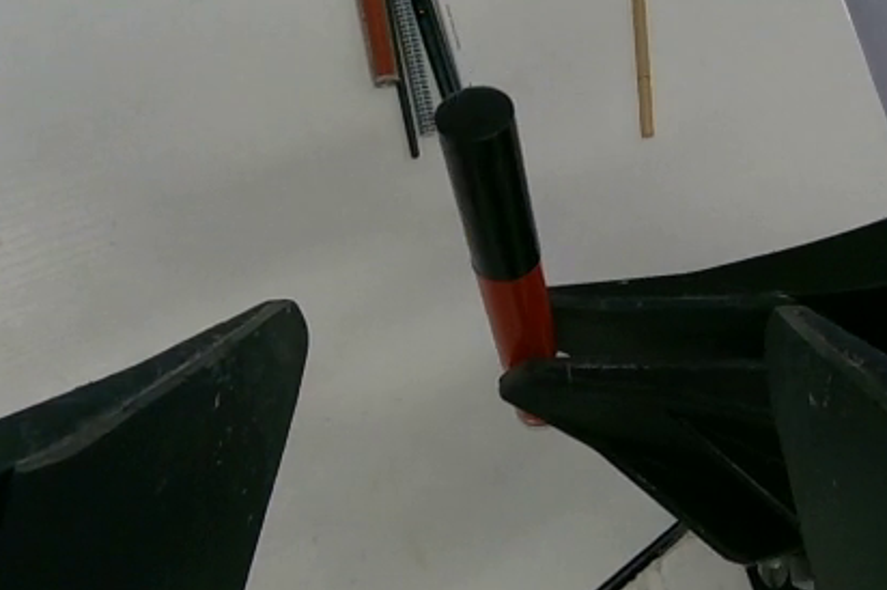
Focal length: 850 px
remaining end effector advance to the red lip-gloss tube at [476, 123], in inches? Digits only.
0.6
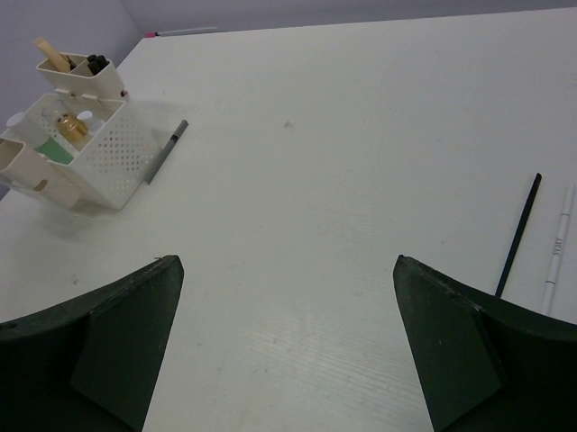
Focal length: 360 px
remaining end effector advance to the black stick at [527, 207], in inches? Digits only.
5.8
